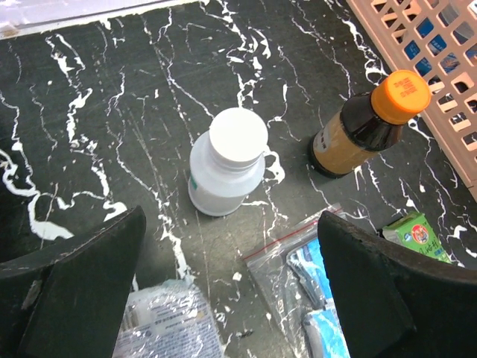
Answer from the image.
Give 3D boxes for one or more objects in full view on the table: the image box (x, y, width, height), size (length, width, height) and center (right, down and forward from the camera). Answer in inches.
white pill bottle: [189, 107, 79, 109]; [1.6, 1.5, 3.9]; [-0.4, 0.0, 7.3] in
brown bottle: [309, 70, 122, 108]; [1.4, 1.4, 3.9]; [3.4, -1.2, 8.4] in

